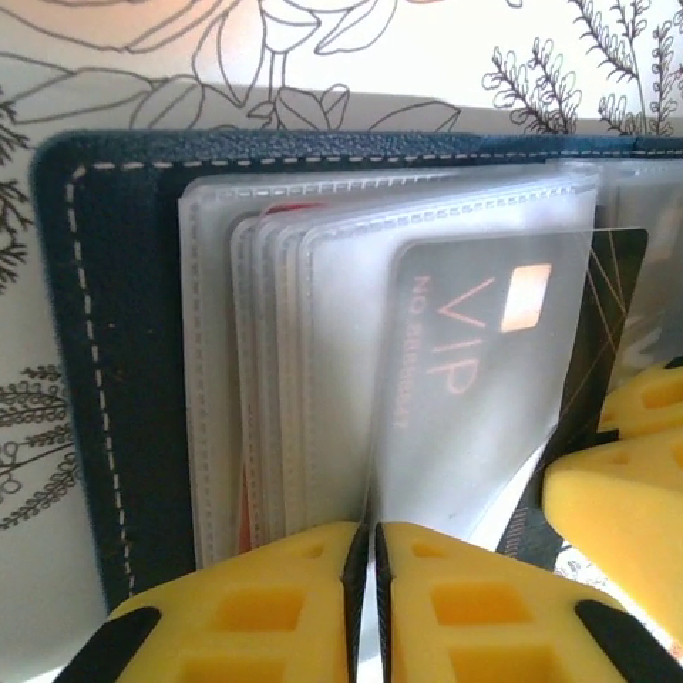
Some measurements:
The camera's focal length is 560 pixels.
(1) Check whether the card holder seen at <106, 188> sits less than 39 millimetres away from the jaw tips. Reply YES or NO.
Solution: NO.
